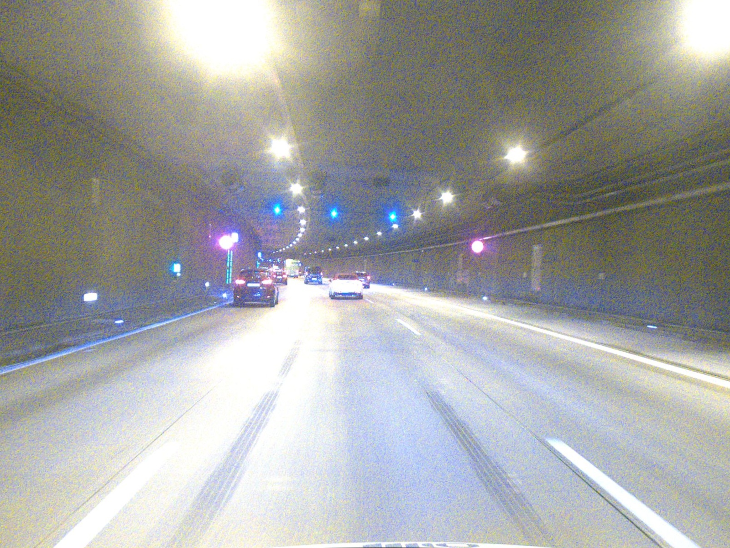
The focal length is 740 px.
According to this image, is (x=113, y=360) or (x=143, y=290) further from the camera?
(x=143, y=290)

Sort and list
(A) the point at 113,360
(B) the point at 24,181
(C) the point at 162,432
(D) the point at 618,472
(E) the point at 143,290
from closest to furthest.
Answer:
(D) the point at 618,472, (C) the point at 162,432, (A) the point at 113,360, (B) the point at 24,181, (E) the point at 143,290

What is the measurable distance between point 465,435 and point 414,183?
2960cm

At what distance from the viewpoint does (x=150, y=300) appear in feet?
87.4

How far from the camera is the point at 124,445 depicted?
256 inches

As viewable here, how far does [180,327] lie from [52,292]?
3.75m

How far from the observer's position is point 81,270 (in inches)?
757

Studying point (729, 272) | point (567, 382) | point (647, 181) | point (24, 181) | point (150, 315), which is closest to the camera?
point (567, 382)

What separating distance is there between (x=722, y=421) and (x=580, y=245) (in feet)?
70.8

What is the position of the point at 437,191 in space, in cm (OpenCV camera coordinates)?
(365, -396, 3698)

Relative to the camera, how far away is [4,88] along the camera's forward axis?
14393mm

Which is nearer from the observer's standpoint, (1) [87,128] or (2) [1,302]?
(2) [1,302]

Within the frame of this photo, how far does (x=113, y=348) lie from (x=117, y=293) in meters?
8.54

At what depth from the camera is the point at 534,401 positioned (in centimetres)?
883

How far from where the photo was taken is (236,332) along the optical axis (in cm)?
1848

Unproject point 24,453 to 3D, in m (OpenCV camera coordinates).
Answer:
(-2.80, 1.41, 6.13)

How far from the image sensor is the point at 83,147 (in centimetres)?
1899

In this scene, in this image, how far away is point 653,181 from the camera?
21276 mm

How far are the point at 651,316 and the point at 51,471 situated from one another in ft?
64.8

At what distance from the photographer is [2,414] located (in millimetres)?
7782

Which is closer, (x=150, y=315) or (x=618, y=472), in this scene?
(x=618, y=472)

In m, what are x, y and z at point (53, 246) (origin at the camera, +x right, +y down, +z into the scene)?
(-7.19, -0.60, 17.21)

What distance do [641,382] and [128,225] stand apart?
17400mm
